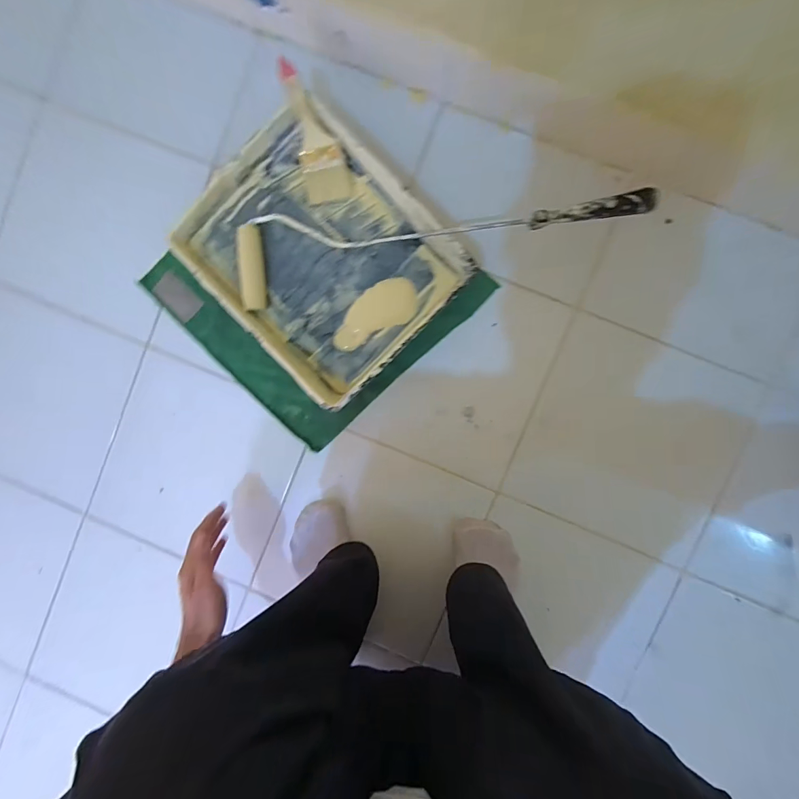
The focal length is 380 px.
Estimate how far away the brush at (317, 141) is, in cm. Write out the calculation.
Edge pixels: (286, 58), (320, 204)
Real size across the line of sight ≈ 20.0 cm
Size in the image = √((320 - 286)² + (204 - 58)²) = 150 px
Distance = focal length · real size / size in the image = 380 · 20.0 / 150 = 50.7 cm
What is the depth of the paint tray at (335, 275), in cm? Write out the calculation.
Edge pixels: (225, 164), (404, 346)
Real size across the line of sight ≈ 36.2 cm
Size in the image = √((404 - 225)² + (346 - 164)²) = 255 px
Distance = focal length · real size / size in the image = 380 · 36.2 / 255 = 53.9 cm
